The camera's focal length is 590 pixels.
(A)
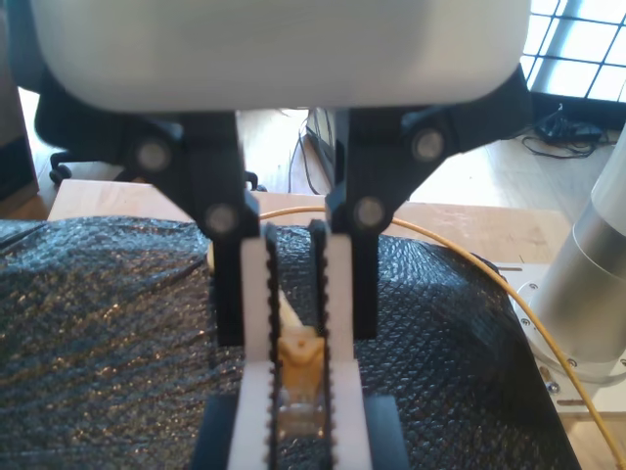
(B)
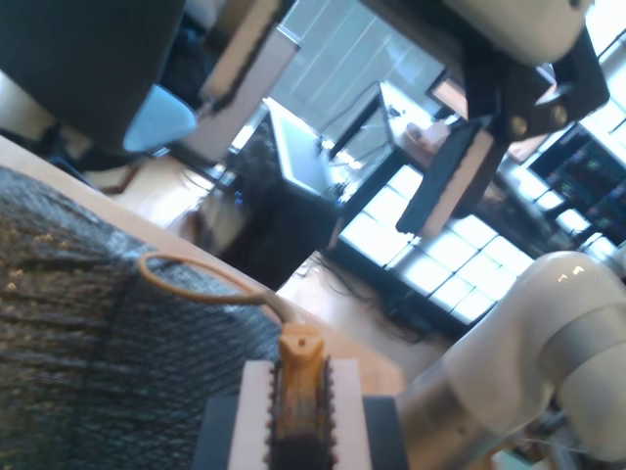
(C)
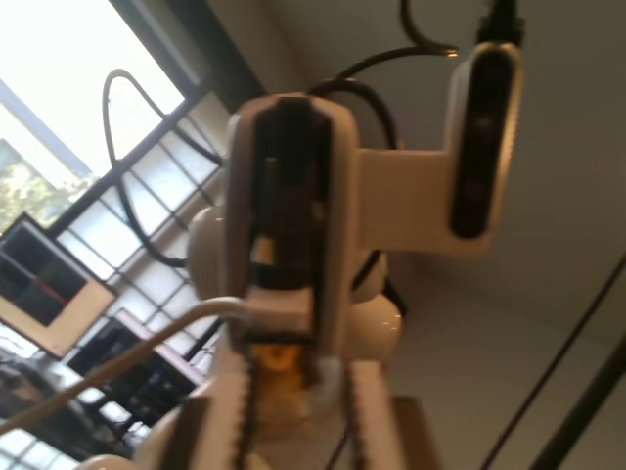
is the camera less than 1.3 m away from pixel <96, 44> no
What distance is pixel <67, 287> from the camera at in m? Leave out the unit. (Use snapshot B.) 0.458
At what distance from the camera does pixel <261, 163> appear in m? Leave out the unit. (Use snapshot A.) 2.227
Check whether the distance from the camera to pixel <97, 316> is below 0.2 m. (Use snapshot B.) no
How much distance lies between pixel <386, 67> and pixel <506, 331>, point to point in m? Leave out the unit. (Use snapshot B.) 3.022
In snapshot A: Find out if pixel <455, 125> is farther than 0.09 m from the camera yes
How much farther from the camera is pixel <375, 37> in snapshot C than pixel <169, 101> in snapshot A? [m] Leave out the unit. 2.331
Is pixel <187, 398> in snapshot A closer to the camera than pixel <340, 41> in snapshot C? yes
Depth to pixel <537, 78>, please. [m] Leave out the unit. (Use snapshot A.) 2.854
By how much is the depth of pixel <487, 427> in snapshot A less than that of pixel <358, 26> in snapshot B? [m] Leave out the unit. 2.829
